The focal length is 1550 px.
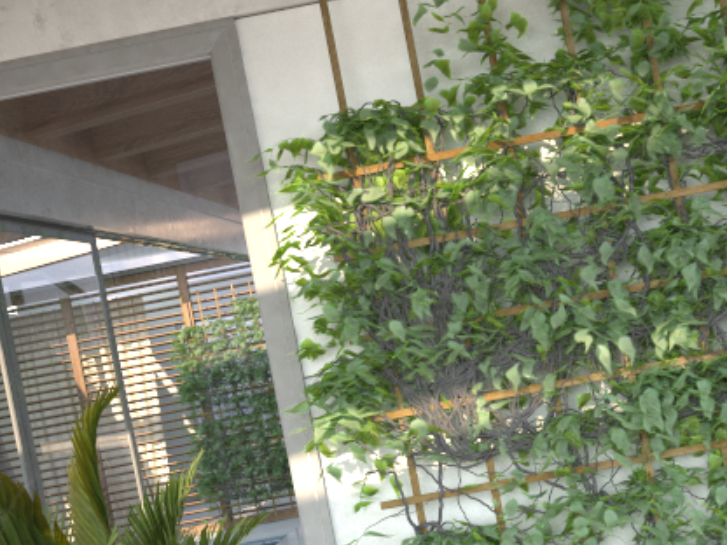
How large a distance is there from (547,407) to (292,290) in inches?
30.3

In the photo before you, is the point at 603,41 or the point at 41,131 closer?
the point at 603,41

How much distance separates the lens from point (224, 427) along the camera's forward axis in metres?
4.20

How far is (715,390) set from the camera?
3.88 meters

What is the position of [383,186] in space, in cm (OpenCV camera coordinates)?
(5, -22, 393)

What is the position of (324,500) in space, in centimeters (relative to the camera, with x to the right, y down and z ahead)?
(-10, 61, 412)

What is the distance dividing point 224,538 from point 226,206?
892 mm

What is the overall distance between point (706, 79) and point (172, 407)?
1.65 meters

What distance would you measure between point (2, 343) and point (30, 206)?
37 cm

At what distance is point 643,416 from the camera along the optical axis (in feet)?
12.5

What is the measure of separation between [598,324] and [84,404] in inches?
55.6

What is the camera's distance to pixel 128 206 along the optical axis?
424 cm

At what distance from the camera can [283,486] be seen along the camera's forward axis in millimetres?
4174

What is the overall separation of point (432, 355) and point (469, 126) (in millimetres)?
606

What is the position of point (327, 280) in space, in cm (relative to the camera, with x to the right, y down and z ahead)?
(-9, 2, 393)

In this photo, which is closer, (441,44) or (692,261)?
(692,261)

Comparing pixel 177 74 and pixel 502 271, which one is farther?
pixel 177 74

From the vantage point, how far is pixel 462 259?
3961mm

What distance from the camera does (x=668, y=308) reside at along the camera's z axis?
387cm

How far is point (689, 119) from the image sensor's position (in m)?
3.89

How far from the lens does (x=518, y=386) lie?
385 centimetres
